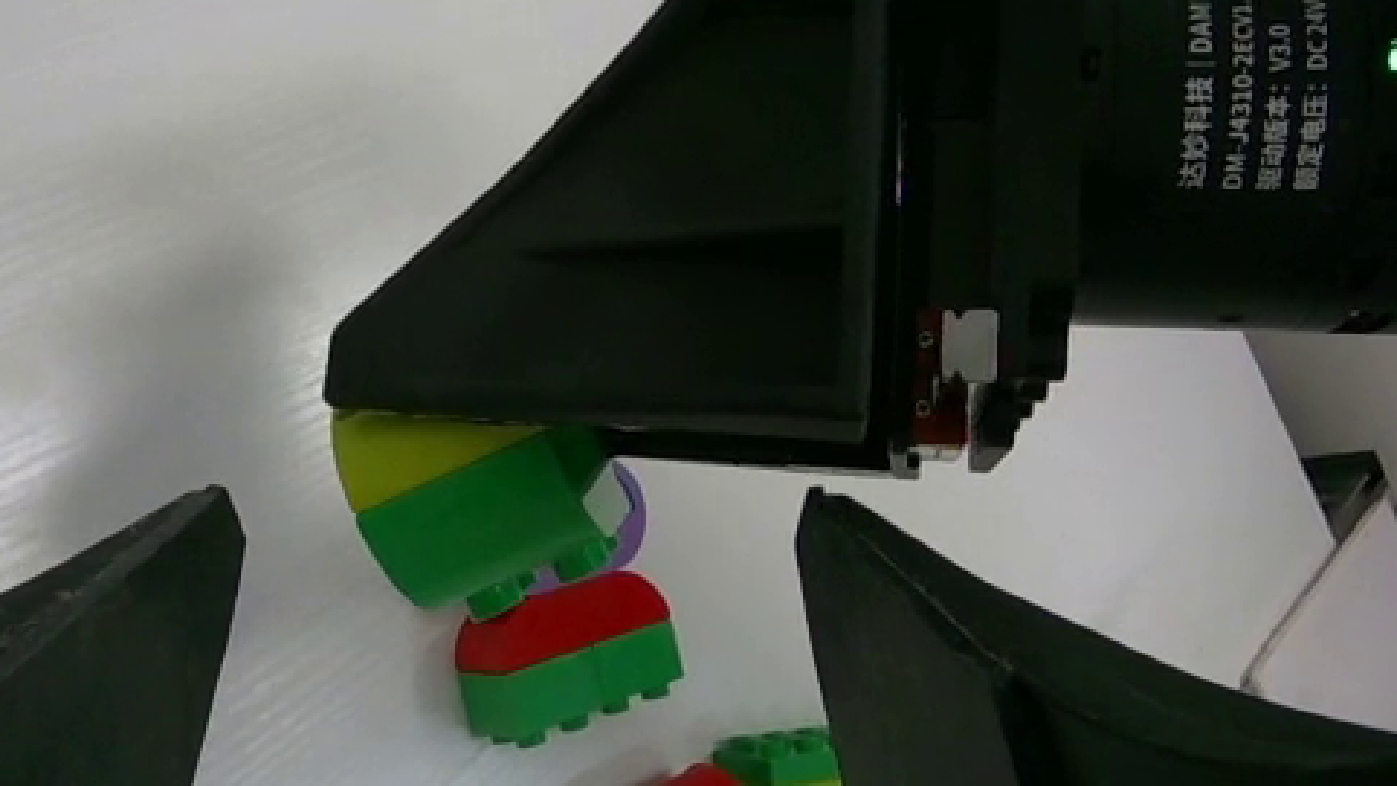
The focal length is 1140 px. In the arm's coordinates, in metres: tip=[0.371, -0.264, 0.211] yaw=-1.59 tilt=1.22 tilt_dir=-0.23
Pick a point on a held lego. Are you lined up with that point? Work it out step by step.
Held lego: at (470, 503)
Where the gripper would land if lowered vertically: (435, 541)
Gap right in the picture ≈ 0.003 m
Gap up in the picture ≈ 0.005 m
Picture right, in the arm's axes = (cos(yaw), sin(yaw)) = (cos(-1.59), sin(-1.59)) = (-0.019, -1.000)
Picture up, in the arm's axes = (-sin(yaw), cos(yaw)) = (1.000, -0.019)
Move = gap right · picture right + gap up · picture up = 0.003 · (-0.019, -1.000) + 0.005 · (1.000, -0.019) = (0.005, -0.003) m
New position = tip + move = (0.371, -0.264) + (0.005, -0.003) = (0.376, -0.267) m
Length of the move = √(0.005² + (-0.003)²) = 0.006 m
Lined up (within 0.02 m)? 0.006 < 0.02, so yes
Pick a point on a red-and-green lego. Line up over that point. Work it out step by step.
Red-and-green lego: at (566, 659)
Where the gripper would land if lowered vertically: (435, 541)
Gap right in the picture ≈ 0.110 m
Gap up in the picture ≈ -0.009 m
Picture right, in the arm's axes = (cos(yaw), sin(yaw)) = (cos(-1.59), sin(-1.59)) = (-0.019, -1.000)
Picture up, in the arm's axes = (-sin(yaw), cos(yaw)) = (1.000, -0.019)
Move = gap right · picture right + gap up · picture up = 0.110 · (-0.019, -1.000) + (-0.009) · (1.000, -0.019) = (-0.011, -0.110) m
New position = tip + move = (0.371, -0.264) + (-0.011, -0.110) = (0.360, -0.374) m
Length of the move = √((-0.011)² + (-0.110)²) = 0.111 m
Lined up to begin with (within 0.02 m)? 0.111 ≥ 0.02, so no
